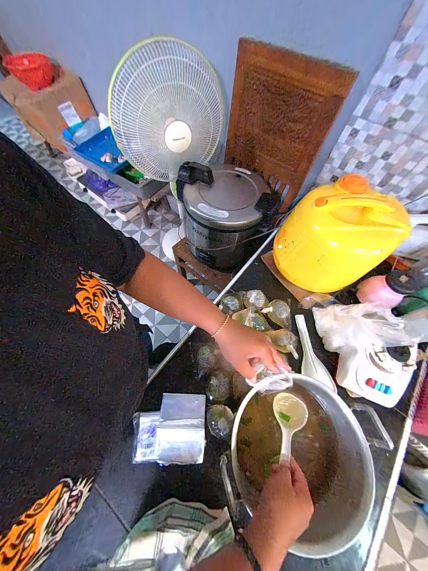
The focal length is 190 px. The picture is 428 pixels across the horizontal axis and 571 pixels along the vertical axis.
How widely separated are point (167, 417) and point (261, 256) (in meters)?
0.591

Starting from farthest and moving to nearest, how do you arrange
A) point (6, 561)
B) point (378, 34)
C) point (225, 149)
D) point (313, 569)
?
point (225, 149) > point (378, 34) > point (313, 569) > point (6, 561)

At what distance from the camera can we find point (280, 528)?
0.827 ft

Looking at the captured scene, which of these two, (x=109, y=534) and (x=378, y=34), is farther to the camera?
(x=378, y=34)

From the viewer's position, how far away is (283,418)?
1.358ft

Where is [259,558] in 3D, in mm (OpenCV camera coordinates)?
(56, 333, 229)

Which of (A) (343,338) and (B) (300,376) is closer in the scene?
(B) (300,376)

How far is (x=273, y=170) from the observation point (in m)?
0.875

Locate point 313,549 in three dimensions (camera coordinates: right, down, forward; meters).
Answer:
(0.160, 0.425, 0.302)

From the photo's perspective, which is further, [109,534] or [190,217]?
[190,217]

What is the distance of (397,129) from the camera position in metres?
0.572

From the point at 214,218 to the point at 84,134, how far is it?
127.9 cm

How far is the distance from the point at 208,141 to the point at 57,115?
1218mm

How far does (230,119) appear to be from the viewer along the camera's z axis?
85.6cm

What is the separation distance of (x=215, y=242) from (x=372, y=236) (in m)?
0.536

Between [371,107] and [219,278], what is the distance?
836 millimetres

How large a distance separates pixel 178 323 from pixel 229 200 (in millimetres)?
920

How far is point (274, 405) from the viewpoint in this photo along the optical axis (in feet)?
1.397

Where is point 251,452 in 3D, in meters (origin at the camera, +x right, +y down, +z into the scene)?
(0.081, 0.363, 0.407)

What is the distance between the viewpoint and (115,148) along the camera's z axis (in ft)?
4.199

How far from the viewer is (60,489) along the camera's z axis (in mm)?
162

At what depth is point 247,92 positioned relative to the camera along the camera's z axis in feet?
2.099

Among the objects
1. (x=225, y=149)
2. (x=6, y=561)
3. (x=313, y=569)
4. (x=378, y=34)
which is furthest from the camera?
(x=225, y=149)
